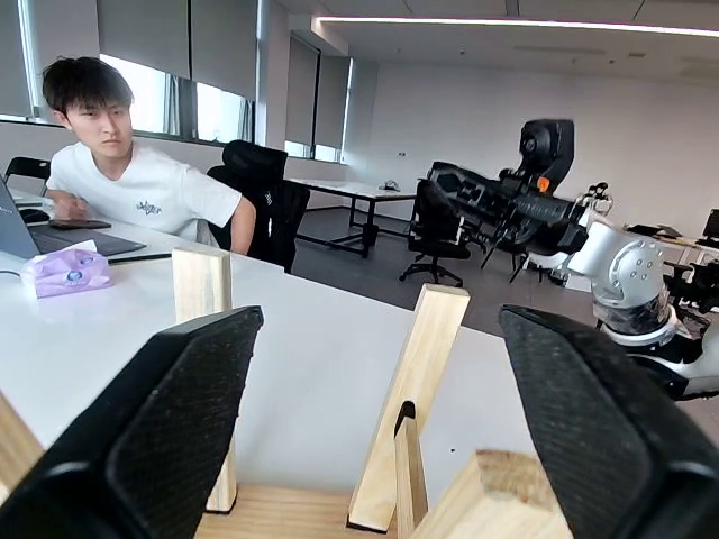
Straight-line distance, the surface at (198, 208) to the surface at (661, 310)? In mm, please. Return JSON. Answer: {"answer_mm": 1203}
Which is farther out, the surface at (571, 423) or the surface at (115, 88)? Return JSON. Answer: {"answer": "surface at (115, 88)"}
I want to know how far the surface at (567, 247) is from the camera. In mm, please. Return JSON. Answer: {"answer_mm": 310}
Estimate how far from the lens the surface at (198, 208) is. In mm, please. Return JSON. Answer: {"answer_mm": 1128}
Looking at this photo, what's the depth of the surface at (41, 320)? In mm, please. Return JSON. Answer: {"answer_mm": 540}
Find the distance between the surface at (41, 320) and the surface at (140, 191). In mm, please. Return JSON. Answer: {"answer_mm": 680}
